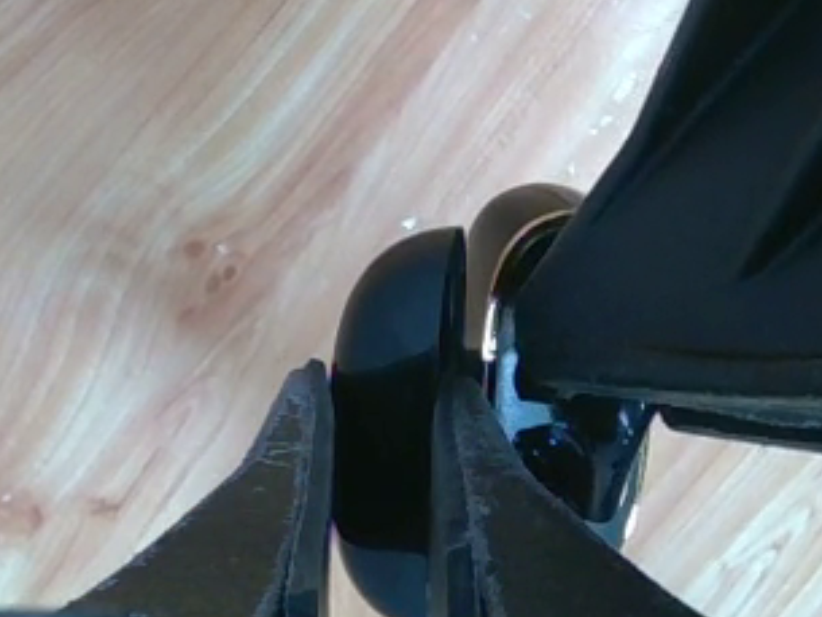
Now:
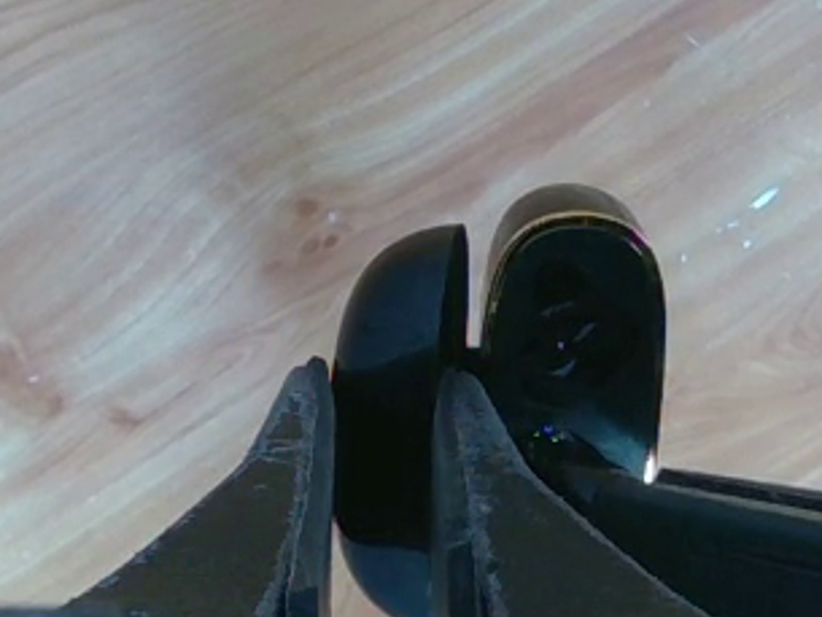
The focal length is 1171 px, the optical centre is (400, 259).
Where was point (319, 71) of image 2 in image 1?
[156, 118]
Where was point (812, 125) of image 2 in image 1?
out of view
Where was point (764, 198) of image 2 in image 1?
[624, 86]
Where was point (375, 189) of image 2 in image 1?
[252, 209]
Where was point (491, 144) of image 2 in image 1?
[343, 127]
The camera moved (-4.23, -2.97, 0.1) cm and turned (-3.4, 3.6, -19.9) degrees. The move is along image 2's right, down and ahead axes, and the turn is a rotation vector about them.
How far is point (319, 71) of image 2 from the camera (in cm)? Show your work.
In image 1: (156, 118)
Lens distortion: small
With the camera's turn undone = (156, 118) rotated by (3.4, -3.6, 19.9) degrees = (153, -44)
Parallax in x = 153 - 319 = -166 px
Pixels from centre = 153 - 400 = -247 px
Depth = (focal length · move right - pixels from centre · move ahead) / parallax = (1171 · (-4.23) - (-247) · 0.1) / (-166) = (-4953.33 - (-24.7)) / (-166) = -4928.63 / (-166) = 29.7 cm
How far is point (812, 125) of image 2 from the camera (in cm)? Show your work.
In image 1: out of view, so can't triangulate
Depth ≈ 31.6 cm
